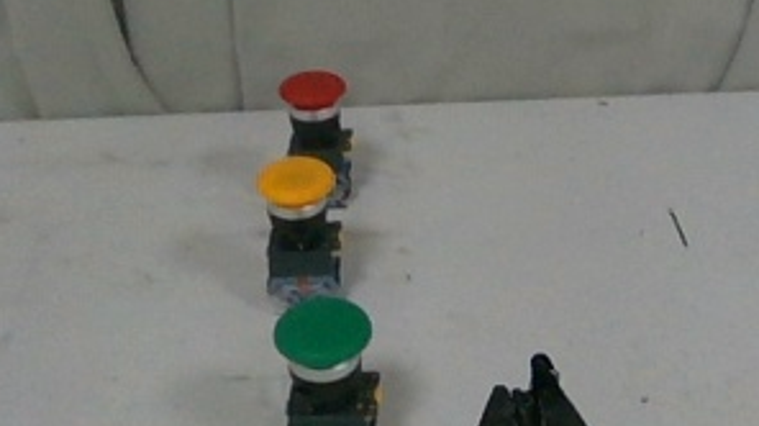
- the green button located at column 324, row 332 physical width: 36 mm
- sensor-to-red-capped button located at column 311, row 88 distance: 572 mm
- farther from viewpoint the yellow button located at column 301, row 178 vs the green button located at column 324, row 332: the yellow button
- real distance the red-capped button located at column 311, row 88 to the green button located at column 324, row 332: 211 mm
